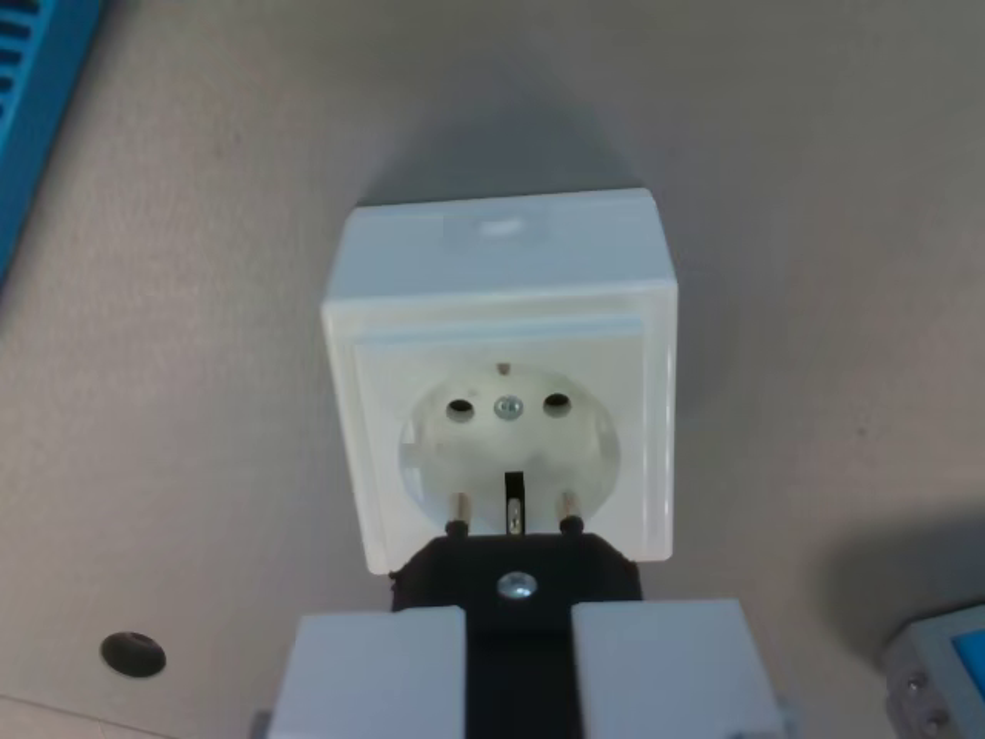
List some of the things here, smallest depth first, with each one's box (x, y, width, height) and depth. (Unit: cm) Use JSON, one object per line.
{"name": "blue plastic basket", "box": [0, 0, 100, 280], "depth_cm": 15.3}
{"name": "white power socket", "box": [322, 189, 355, 385], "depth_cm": 15.7}

